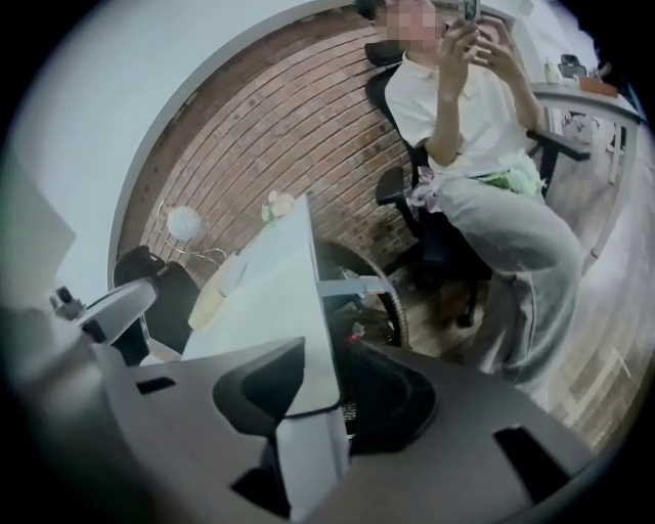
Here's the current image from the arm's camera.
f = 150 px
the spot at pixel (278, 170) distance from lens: 600mm
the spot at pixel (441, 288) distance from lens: 763mm
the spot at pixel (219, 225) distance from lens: 668mm
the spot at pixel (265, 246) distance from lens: 433mm
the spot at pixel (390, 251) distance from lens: 956mm
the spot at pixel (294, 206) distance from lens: 559mm
